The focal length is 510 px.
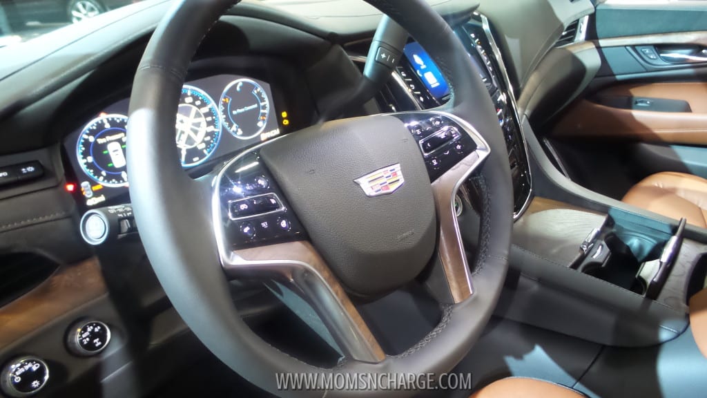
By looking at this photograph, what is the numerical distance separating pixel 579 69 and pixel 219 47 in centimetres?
157

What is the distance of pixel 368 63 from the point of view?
1175mm

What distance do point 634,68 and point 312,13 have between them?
153 centimetres

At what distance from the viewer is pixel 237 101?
110cm

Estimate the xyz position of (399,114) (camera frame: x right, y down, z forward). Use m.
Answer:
(0.09, -0.16, 0.96)

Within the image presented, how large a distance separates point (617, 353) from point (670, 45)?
1.49 metres

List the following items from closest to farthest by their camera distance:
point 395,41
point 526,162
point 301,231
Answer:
point 301,231, point 395,41, point 526,162

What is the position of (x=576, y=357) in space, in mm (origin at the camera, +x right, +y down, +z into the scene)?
(528, 375, 1213)

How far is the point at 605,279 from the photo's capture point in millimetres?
1422

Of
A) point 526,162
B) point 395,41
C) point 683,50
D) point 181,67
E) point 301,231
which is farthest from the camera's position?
point 683,50

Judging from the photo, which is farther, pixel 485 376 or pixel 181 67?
pixel 485 376

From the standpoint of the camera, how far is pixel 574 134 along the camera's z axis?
2.20 m

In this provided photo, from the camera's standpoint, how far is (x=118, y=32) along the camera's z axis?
835mm

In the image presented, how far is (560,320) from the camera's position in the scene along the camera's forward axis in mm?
1252

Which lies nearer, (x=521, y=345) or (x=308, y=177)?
(x=308, y=177)

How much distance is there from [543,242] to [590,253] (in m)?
0.12

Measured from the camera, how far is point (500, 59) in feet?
5.36

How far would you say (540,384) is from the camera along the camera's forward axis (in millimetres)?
982

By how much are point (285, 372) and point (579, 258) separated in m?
0.99

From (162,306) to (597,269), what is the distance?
3.57ft

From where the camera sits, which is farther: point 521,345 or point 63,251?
point 521,345

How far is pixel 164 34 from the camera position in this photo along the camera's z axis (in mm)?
617

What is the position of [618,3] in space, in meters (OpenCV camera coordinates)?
(1.10, -0.81, 2.13)
